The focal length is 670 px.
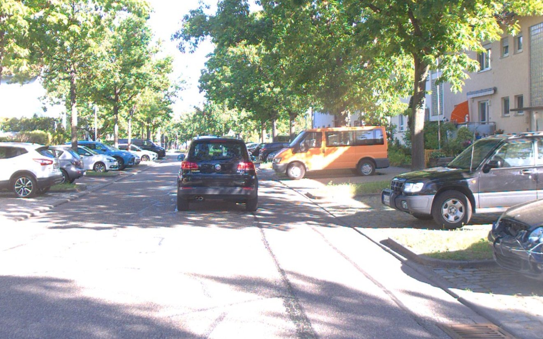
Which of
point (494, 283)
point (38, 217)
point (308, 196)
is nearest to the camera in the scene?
point (494, 283)

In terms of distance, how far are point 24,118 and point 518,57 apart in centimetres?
3317

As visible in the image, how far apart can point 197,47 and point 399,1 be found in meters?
16.8

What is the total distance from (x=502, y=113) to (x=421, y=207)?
2340 cm

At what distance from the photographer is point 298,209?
1528cm

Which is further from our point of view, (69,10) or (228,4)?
(69,10)

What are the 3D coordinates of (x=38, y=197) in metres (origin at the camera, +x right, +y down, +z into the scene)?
(-6.84, 0.79, 19.27)

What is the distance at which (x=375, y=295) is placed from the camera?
685 cm

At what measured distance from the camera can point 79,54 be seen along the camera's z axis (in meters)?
30.5

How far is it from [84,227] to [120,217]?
1.84 meters

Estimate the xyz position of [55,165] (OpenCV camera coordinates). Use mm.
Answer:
(-6684, -100, 20349)

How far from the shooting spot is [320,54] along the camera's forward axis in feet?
98.1

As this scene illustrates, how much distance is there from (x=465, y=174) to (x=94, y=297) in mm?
7365

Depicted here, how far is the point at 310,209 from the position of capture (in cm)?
1526

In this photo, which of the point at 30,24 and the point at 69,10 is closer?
the point at 30,24

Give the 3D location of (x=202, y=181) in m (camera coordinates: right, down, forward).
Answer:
(-1.47, 0.25, 14.13)

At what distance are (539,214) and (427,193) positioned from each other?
14.8 feet

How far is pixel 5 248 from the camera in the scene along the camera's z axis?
995 cm

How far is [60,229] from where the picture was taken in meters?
12.4

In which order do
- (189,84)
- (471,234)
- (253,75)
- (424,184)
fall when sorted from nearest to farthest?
(471,234), (424,184), (253,75), (189,84)

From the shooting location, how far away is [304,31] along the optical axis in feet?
91.3

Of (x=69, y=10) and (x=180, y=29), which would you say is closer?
(x=69, y=10)

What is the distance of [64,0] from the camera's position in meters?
27.2
